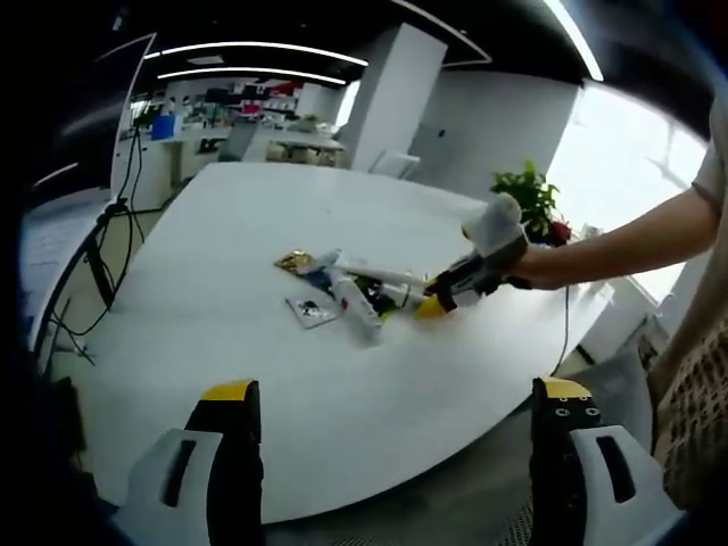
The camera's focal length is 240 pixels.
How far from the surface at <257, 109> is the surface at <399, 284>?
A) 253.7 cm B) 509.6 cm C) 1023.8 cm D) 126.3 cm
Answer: B
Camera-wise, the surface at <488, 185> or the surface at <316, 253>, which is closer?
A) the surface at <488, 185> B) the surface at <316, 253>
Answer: B
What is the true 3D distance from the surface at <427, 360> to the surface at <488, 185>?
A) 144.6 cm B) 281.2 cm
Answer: B
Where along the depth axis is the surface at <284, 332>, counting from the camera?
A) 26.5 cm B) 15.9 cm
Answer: A
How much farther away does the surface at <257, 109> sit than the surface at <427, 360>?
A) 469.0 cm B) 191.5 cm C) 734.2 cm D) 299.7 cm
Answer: D
